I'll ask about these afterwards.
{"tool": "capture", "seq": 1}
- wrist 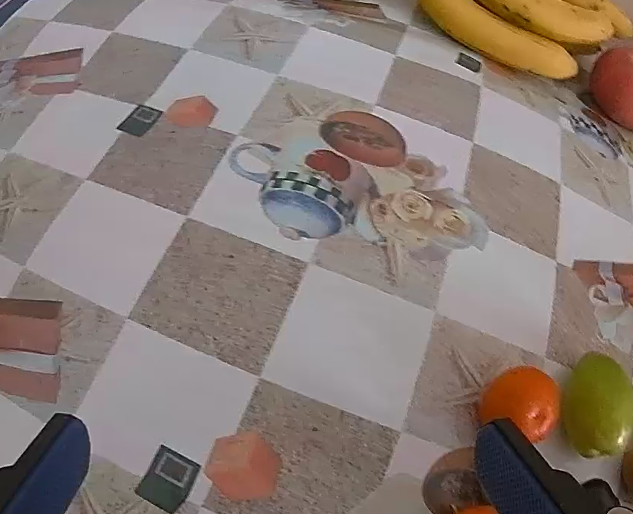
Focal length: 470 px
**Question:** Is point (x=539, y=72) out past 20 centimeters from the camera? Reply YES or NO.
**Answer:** YES

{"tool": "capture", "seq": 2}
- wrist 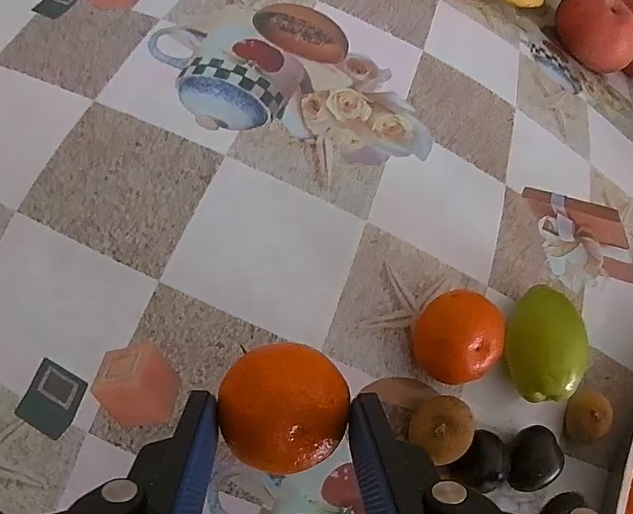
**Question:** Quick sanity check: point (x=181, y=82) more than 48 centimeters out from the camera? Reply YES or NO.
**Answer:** NO

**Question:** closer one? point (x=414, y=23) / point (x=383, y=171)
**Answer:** point (x=383, y=171)

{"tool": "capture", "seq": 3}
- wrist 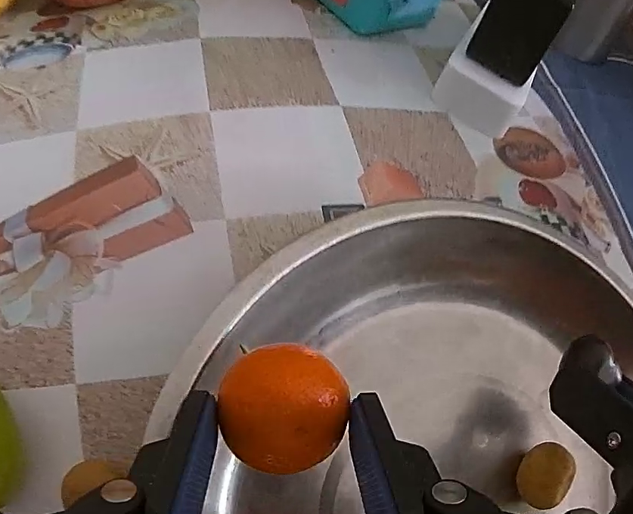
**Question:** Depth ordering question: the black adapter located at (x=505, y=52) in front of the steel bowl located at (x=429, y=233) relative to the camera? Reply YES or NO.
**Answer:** NO

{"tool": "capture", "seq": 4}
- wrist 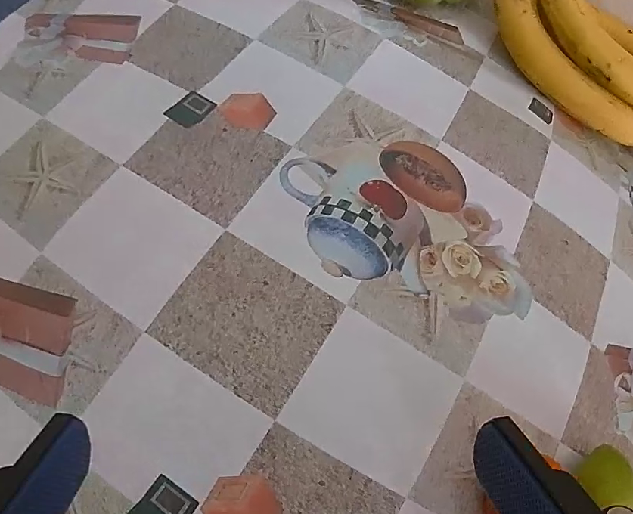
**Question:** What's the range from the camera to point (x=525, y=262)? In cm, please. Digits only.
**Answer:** 24.3

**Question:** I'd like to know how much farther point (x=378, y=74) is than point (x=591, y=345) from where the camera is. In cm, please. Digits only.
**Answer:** 5.4

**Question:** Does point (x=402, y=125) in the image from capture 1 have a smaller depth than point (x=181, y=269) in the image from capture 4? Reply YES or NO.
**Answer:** NO

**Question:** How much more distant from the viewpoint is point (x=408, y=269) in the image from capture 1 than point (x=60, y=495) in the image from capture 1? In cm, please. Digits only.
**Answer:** 15.3

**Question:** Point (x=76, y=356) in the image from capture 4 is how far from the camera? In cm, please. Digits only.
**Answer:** 17.7

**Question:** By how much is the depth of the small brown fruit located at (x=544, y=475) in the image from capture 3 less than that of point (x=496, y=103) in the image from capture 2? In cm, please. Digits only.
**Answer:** 10.7

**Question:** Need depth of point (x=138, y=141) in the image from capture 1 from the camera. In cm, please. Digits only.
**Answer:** 25.3

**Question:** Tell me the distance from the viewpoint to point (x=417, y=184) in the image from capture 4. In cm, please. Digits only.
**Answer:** 25.1

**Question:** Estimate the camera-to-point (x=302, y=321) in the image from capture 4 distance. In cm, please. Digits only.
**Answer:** 20.5

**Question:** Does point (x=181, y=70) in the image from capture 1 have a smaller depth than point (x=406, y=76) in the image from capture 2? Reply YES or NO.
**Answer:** NO

